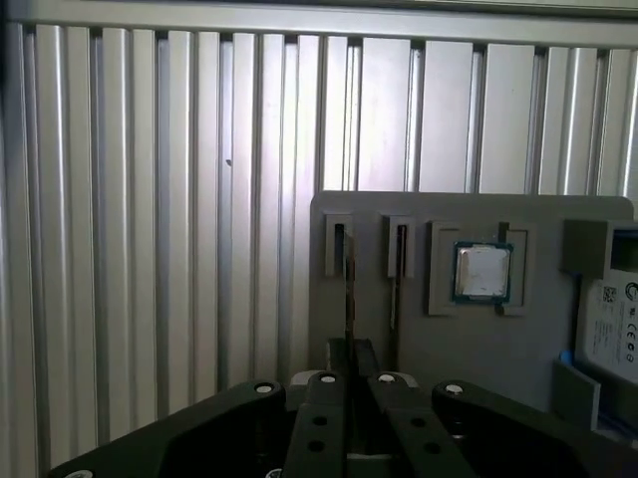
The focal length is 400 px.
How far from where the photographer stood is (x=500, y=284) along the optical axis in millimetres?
238

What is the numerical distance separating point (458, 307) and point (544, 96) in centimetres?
14.5

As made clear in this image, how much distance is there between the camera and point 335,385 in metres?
0.112

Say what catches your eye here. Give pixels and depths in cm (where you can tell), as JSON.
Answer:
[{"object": "grey parts holder", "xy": [469, 344], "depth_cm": 25.2}, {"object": "processor chip", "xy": [483, 272], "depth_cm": 23.6}, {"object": "ram", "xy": [348, 284]}]

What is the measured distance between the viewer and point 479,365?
0.830 ft

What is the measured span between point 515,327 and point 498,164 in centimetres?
10.5

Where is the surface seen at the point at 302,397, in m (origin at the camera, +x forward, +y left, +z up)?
(0.109, 0.005, -0.043)

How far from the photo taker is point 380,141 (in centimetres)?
24.7

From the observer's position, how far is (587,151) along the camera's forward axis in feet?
0.825

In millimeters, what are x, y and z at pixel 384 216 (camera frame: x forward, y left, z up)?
(239, -39, 16)

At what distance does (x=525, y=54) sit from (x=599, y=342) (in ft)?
0.592

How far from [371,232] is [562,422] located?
16.3 cm

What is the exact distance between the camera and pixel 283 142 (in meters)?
0.246

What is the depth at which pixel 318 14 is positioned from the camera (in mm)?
239

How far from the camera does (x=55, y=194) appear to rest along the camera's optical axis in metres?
0.245
